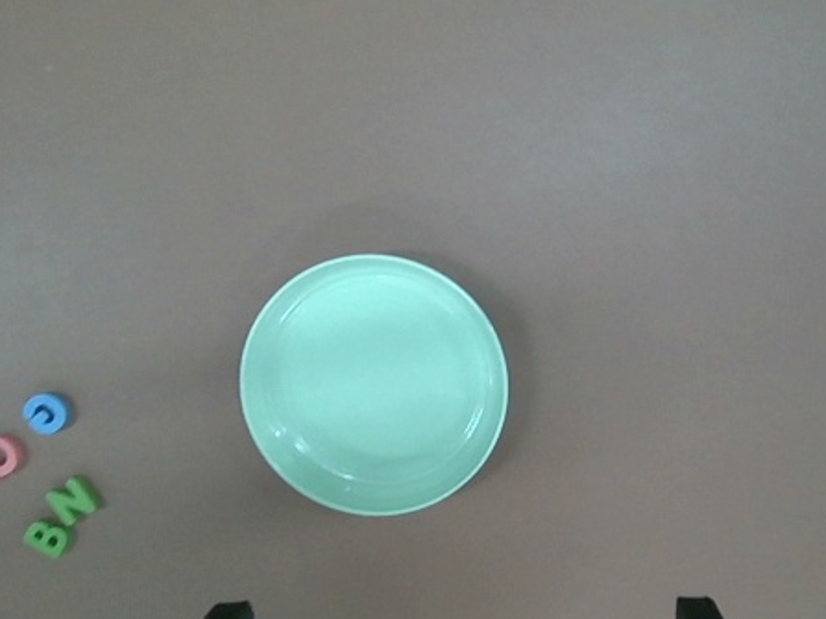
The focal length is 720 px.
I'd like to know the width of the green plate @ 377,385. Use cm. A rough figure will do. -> 20
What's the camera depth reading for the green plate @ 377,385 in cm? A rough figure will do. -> 55
